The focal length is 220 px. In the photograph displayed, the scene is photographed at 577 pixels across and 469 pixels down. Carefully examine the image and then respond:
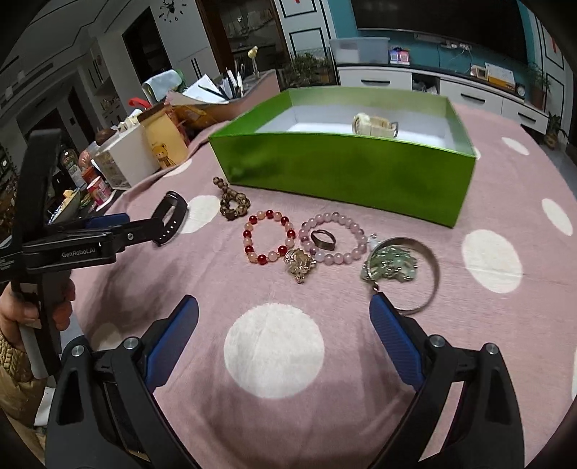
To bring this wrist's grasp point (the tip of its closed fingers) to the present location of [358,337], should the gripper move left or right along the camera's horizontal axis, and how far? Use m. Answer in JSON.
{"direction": "right", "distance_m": 0.046}

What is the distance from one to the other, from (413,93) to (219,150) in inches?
11.32

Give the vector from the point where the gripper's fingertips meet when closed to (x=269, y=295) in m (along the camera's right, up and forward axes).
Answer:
(-0.013, -0.010, 0.036)

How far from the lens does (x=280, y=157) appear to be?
0.684ft

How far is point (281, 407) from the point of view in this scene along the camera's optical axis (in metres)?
0.107

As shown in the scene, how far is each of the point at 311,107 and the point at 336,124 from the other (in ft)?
0.177

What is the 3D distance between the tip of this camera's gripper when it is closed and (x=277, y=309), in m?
0.033

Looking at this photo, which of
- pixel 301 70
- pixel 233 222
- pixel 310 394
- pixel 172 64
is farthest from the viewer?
pixel 172 64

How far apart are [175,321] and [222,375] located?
0.075 m

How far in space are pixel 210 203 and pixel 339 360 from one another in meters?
0.229

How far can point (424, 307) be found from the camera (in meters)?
0.125

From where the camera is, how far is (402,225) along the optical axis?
7.01 inches

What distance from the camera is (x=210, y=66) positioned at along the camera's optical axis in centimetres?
200.5

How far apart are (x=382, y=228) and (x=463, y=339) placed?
117 millimetres

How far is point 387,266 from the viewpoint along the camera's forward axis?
15.0 cm

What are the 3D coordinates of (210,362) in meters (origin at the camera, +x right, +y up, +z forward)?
(-0.055, -0.094, 0.136)

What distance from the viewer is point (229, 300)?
0.169 meters

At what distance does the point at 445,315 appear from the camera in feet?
0.384

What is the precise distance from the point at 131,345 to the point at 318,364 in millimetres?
108

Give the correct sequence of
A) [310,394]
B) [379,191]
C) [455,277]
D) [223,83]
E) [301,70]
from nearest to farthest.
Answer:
[310,394]
[455,277]
[379,191]
[223,83]
[301,70]

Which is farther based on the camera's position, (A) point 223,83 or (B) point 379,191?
(A) point 223,83

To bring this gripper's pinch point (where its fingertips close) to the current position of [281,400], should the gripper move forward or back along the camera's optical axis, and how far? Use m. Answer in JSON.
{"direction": "back", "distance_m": 0.019}

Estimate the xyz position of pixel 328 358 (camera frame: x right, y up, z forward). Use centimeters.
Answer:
(2.7, -7.9, 12.3)

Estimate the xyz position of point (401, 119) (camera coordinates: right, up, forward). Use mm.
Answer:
(181, 180, 278)

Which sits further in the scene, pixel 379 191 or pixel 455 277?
pixel 379 191

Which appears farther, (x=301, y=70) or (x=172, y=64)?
(x=172, y=64)

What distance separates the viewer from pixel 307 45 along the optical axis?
1.501m
